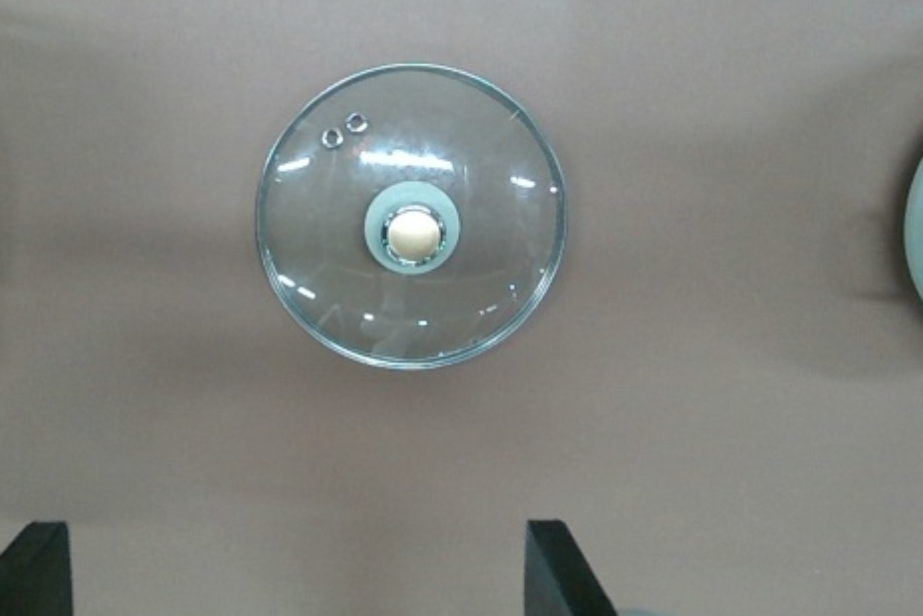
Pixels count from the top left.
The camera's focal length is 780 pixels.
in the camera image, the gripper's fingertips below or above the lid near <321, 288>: below
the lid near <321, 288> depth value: 608 millimeters
